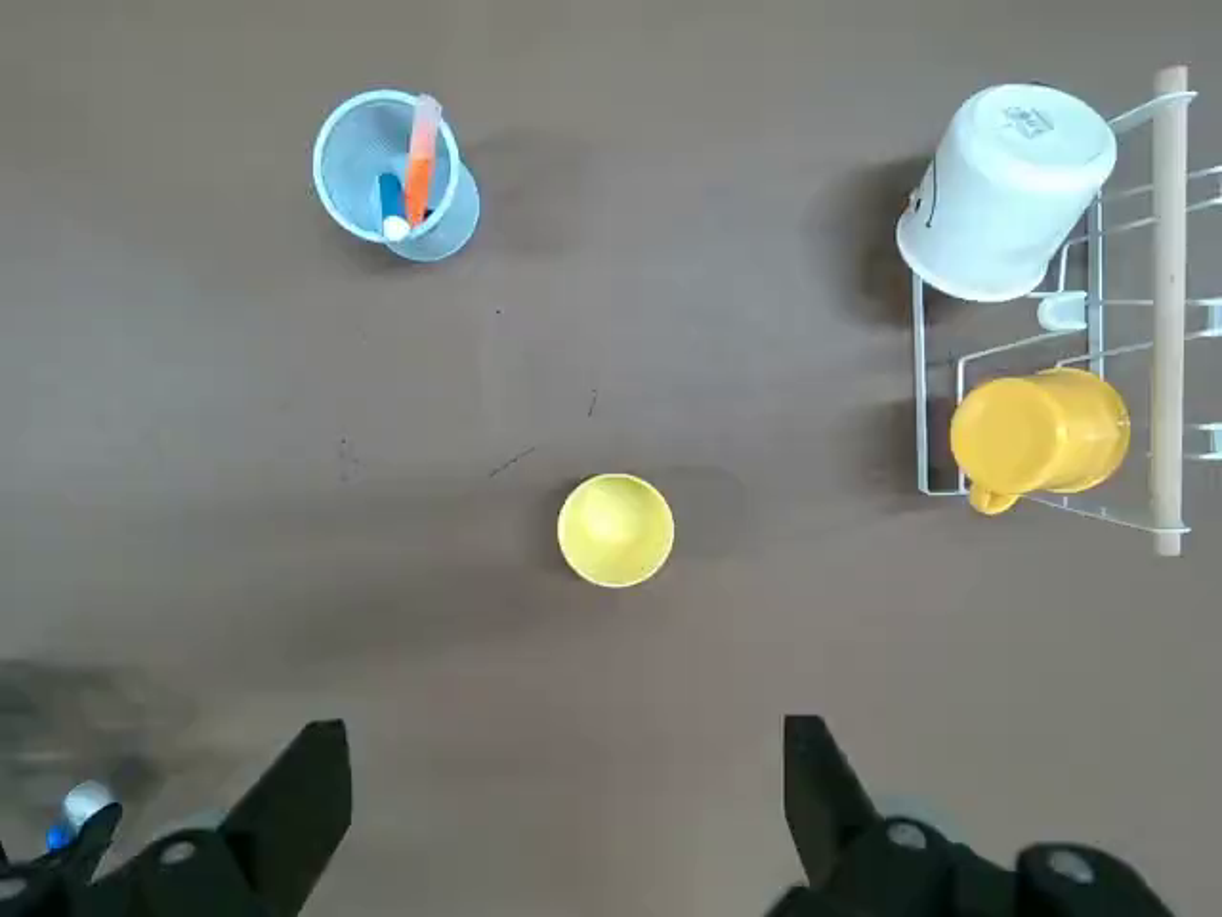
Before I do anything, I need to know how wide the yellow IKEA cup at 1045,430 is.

about 9.7 cm

